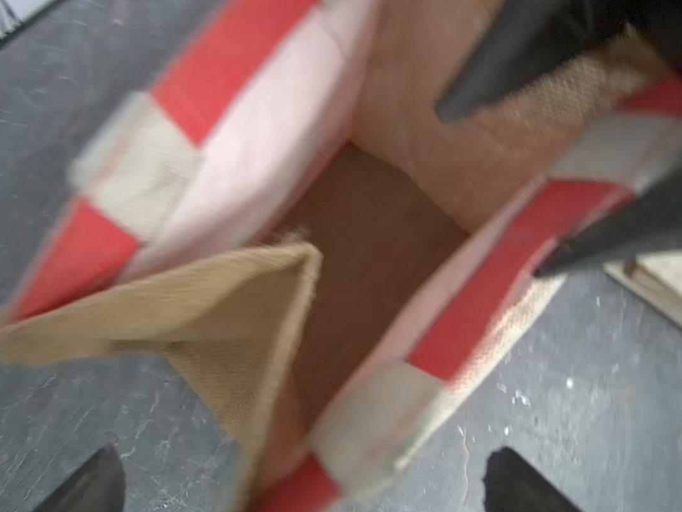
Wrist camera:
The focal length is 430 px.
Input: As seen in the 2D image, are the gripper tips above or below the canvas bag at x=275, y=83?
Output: below
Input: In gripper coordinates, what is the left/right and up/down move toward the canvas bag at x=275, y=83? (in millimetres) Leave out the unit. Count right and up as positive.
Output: [-15, 53]
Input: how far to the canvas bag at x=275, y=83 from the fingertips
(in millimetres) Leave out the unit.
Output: 148
